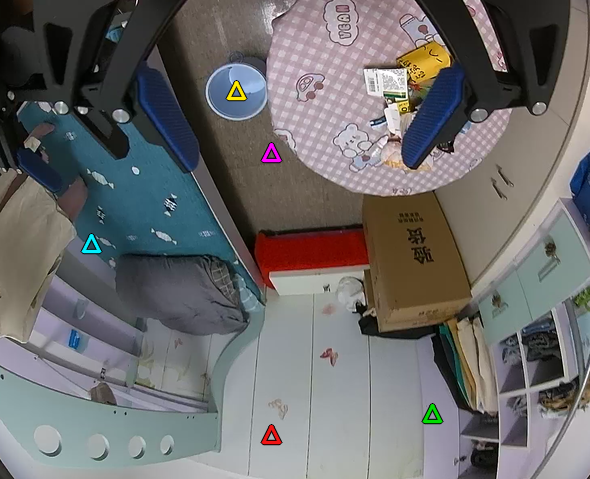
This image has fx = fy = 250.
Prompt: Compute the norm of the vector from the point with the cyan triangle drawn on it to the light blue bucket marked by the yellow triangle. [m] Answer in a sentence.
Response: The distance is about 1.488 m.

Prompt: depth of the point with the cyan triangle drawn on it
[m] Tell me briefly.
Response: 1.383 m or so.

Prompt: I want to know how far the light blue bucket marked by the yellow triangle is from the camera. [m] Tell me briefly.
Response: 0.989 m, roughly.

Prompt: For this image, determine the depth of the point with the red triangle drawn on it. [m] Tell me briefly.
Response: Maybe 1.298 m.

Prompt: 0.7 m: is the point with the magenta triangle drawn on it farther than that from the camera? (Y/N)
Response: Y.

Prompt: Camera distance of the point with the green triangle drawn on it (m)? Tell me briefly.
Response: Maybe 1.129 m.

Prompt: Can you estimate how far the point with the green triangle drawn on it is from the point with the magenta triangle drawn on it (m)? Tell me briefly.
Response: Estimated: 1.935 m.

